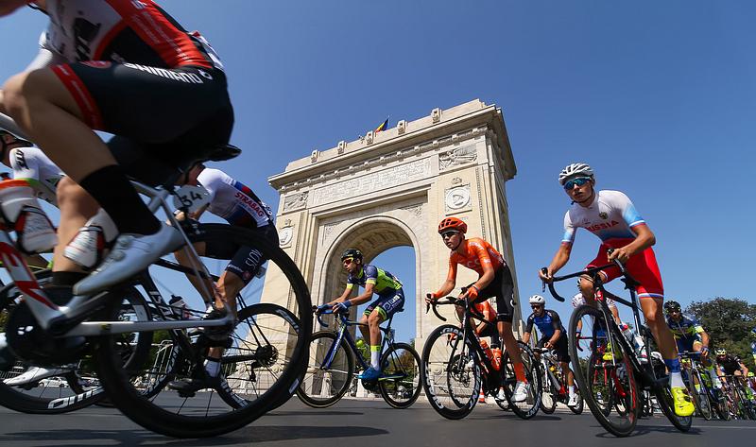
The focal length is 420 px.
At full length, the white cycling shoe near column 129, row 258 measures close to 29.3 centimetres.
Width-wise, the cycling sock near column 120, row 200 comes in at 8.9 centimetres.
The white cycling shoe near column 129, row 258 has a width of 10.0 centimetres.
